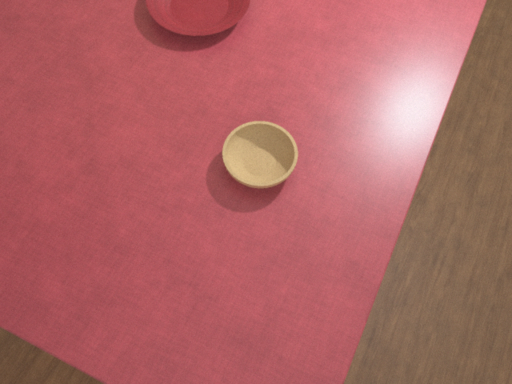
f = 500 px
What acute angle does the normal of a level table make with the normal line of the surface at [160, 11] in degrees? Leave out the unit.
30
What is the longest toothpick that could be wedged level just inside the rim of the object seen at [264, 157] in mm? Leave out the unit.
101
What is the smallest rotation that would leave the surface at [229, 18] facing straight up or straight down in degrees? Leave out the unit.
28
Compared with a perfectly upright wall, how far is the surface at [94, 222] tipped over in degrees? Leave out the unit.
90
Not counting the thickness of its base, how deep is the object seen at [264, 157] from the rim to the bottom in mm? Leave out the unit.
27
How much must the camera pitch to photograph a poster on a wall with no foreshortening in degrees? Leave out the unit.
64
